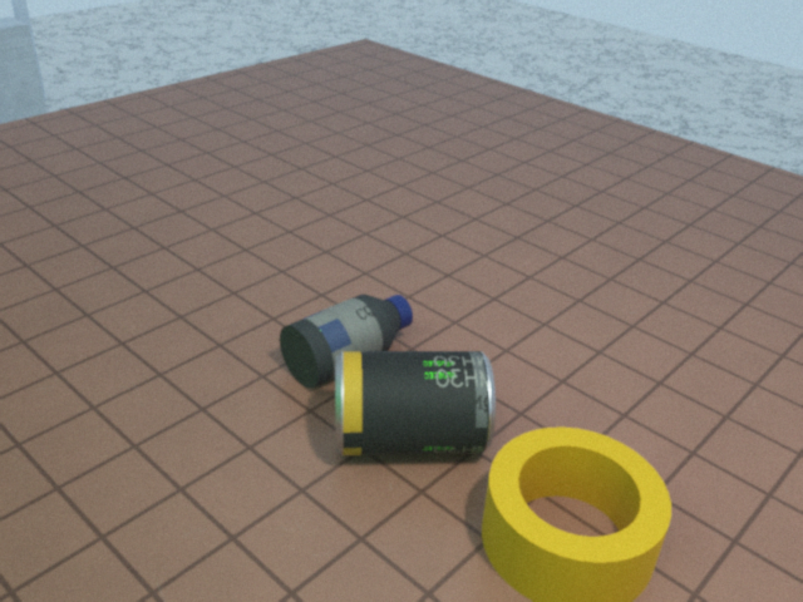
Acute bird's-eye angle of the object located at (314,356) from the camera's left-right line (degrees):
41°
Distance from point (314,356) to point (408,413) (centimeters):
10.7 centimetres
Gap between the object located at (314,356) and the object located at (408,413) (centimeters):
1.9 centimetres
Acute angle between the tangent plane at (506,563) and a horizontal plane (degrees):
90°
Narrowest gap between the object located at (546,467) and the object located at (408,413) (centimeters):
1.9 centimetres
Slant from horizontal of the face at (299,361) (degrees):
90°
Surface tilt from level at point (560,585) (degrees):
90°
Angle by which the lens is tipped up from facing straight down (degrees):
57°
